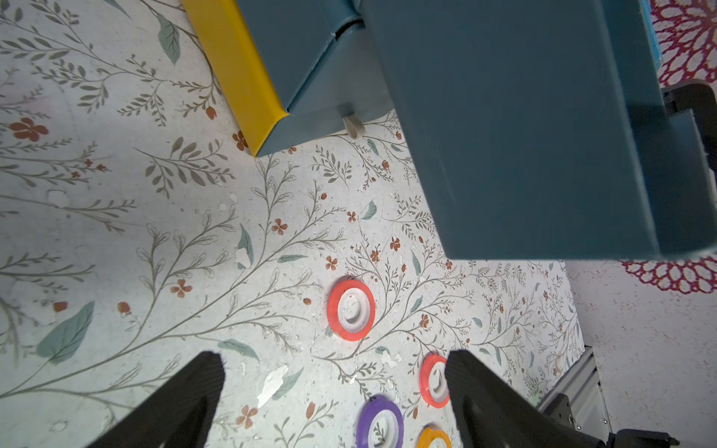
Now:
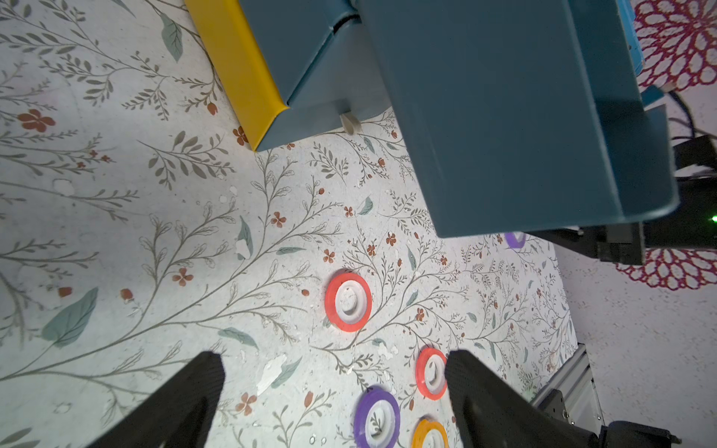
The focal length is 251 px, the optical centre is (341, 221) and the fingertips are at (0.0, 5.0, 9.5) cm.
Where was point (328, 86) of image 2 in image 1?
[330, 91]
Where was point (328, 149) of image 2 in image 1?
[331, 152]
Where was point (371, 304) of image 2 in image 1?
[375, 311]
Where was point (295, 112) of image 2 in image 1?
[296, 118]
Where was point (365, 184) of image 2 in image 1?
[369, 188]
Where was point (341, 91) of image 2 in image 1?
[343, 96]
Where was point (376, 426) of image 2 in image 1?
[379, 436]
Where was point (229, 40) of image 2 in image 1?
[227, 43]
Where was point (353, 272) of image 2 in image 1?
[356, 279]
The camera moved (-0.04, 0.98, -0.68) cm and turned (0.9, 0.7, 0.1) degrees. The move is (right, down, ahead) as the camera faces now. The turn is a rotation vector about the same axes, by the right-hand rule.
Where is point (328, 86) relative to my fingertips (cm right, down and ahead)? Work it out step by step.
Same point in image 1: (330, 91)
Lens distortion: small
Corrected for the turn = (330, 91) rotated by (-0.9, -0.7, -0.1) degrees = (327, 96)
Parallax in y = 96 - 86 = 10 px
Pixels from centre = 96 - 221 = -125 px
Depth = (focal length × move down - pixels from centre × move ahead) / parallax = (251 × 0.98 - (-125) × (-0.68)) / 10 = (245.98 - 85) / 10 = 160.98 / 10 = 16.1 cm
Right of the camera ≈ -0.8 cm
Down from the camera ≈ -8.2 cm
From the fingertips = (right, down, depth) - fingertips = (-0.8, -8.2, 16.1) - (0.0, 5.0, 9.5) = (-0.8, -13.2, 6.6) cm
Is that point where the fingertips would close? no
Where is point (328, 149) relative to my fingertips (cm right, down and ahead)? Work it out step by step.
Same point in image 1: (331, 152)
Lens distortion: small
Corrected for the turn = (331, 152) rotated by (-0.9, -0.7, -0.1) degrees = (328, 156)
Parallax in y = 156 - 149 = 7 px, too small to triangulate
Depth by eye ≈ 27.8 cm
Right of the camera ≈ -1.4 cm
Down from the camera ≈ -7.5 cm
From the fingertips = (right, down, depth) - fingertips = (-1.4, -7.5, 27.8) - (0.0, 5.0, 9.5) = (-1.4, -12.5, 18.3) cm
Is that point where the fingertips would close? no
